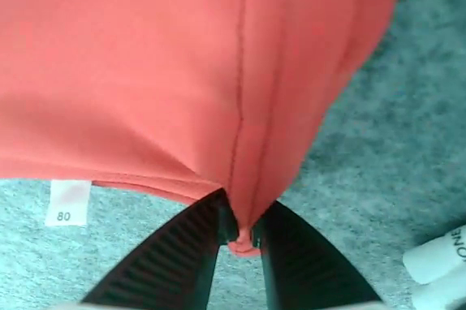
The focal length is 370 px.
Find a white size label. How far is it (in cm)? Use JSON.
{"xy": [67, 202], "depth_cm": 15.6}
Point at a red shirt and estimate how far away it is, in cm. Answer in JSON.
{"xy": [163, 50], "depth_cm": 8.8}
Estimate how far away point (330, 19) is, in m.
0.077
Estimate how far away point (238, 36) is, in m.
0.081
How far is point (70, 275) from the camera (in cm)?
21.6
